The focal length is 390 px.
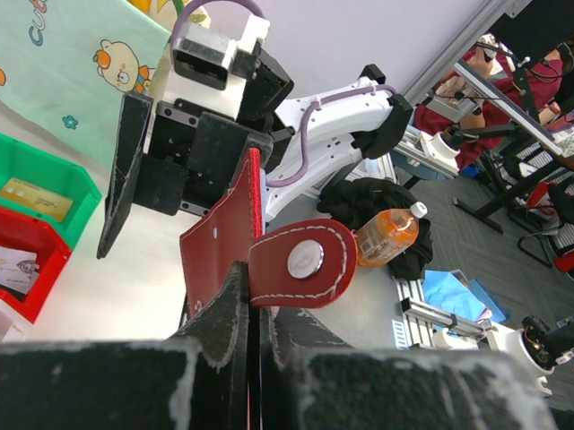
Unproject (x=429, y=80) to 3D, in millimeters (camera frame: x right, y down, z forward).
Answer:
(282, -269, 793)

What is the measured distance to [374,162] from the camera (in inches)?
51.16

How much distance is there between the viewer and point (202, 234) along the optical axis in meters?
0.189

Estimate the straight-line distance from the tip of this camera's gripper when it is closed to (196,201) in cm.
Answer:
21.1

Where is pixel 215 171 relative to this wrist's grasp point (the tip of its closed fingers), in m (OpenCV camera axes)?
(-0.047, -0.055, 0.169)

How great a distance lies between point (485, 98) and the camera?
3.190 ft

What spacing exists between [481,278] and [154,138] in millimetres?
3201

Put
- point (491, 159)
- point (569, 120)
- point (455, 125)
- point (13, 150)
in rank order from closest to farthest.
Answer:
point (13, 150), point (455, 125), point (569, 120), point (491, 159)

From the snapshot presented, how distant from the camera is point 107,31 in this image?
1.636 feet

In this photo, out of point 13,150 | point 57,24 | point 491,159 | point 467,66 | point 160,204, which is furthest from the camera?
point 491,159

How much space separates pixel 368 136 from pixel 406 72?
296 mm

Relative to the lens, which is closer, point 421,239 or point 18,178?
point 18,178

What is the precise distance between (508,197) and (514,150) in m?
1.002

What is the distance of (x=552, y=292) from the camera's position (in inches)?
139.77

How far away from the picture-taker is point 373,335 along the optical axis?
0.828 metres

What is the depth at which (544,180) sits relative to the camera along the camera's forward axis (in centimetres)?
388.5

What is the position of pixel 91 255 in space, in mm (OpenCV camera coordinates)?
(-314, 66, 602)

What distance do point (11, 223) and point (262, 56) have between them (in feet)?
1.378

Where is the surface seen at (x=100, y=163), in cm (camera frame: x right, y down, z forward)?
(-32.9, -9.0, 65.8)

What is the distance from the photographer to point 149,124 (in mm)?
315

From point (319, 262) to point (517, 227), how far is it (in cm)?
458.9

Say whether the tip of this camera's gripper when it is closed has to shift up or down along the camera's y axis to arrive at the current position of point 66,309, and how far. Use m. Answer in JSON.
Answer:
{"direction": "down", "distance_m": 0.117}

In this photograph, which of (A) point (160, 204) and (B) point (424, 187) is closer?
(A) point (160, 204)

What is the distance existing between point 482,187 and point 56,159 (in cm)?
436.9

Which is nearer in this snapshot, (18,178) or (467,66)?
(18,178)

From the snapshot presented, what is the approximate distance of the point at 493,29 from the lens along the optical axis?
0.879 metres

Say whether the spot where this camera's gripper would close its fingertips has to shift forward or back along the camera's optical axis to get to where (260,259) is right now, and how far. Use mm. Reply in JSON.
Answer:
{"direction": "back", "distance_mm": 40}
